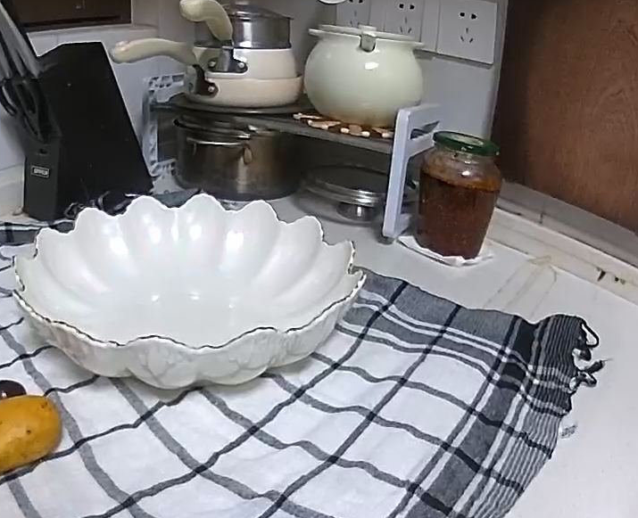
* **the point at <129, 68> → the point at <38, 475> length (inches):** 25
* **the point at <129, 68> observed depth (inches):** 29
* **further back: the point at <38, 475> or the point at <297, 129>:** point at <297, 129>
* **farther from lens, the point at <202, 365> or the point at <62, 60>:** point at <62, 60>
